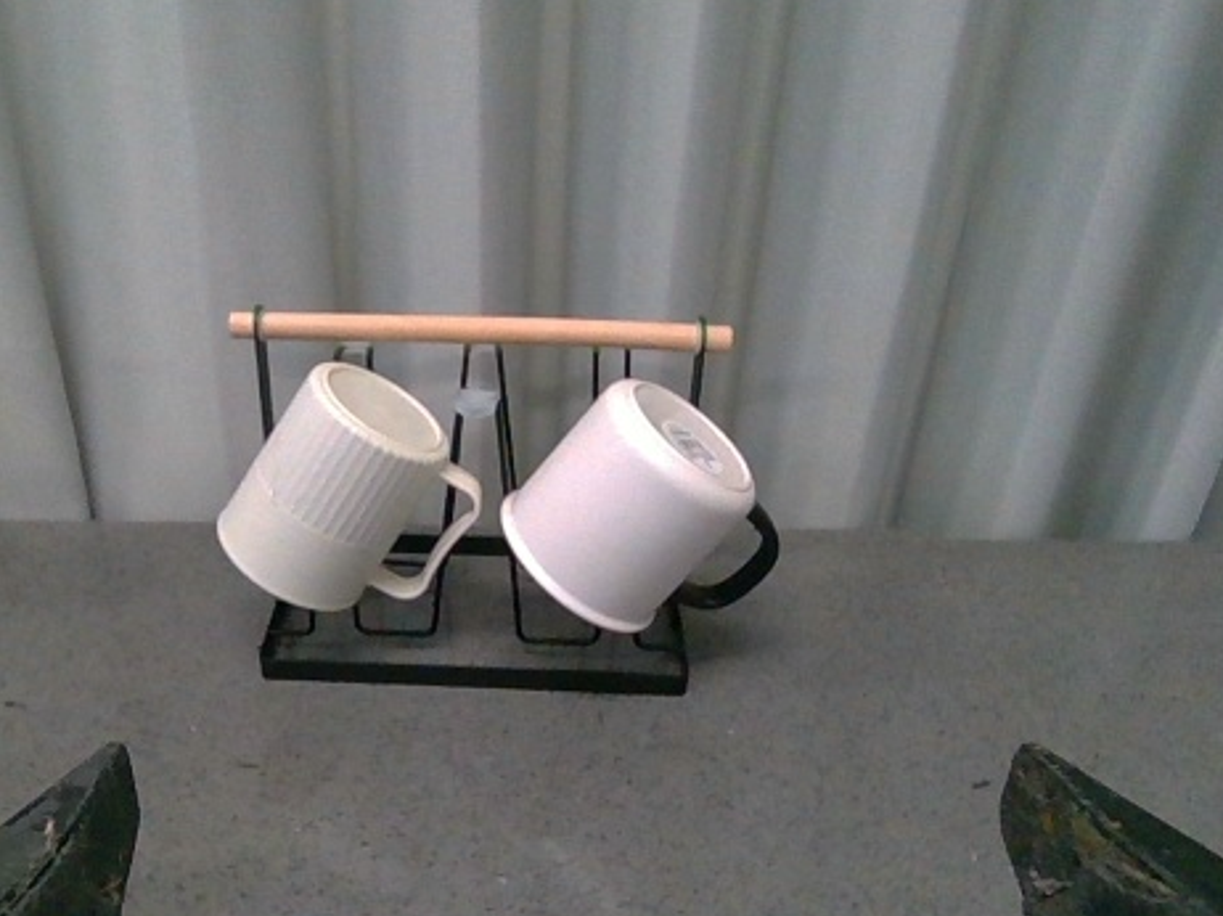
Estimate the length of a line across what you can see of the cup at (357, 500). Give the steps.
True size ≈ 11.5 cm
Opposite edges: (293, 602), (420, 403)
Size in the image = sqrt((420 - 293)^2 + (602 - 403)^2) = 236 px
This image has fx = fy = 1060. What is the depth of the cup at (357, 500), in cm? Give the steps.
Distance = focal length * true size / size in the image = 1060 * 11.5 / 236 = 51.7 cm
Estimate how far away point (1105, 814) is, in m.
0.09
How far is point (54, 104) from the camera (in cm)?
58.3
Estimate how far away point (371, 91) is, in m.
0.58
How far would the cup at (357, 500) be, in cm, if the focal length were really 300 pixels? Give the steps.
Distance = focal length * true size / size in the image = 300 * 11.5 / 236 = 14.6 cm
